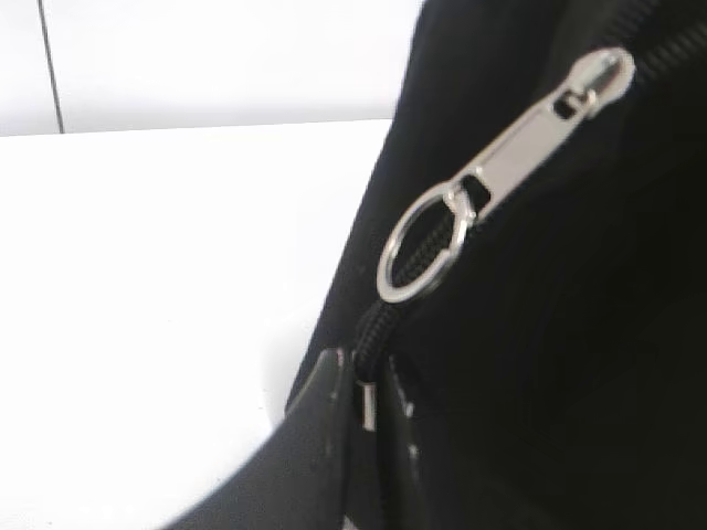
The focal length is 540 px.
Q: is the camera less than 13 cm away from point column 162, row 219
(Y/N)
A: N
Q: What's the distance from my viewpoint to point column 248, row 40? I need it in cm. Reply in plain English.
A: The range from the camera to point column 248, row 40 is 39.3 cm.
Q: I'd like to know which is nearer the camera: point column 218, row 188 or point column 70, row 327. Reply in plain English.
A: Of point column 218, row 188 and point column 70, row 327, the shallower in depth is point column 70, row 327.
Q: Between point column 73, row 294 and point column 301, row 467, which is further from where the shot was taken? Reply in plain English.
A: Comparing point column 301, row 467 with point column 73, row 294, the object at greater depth is point column 73, row 294.
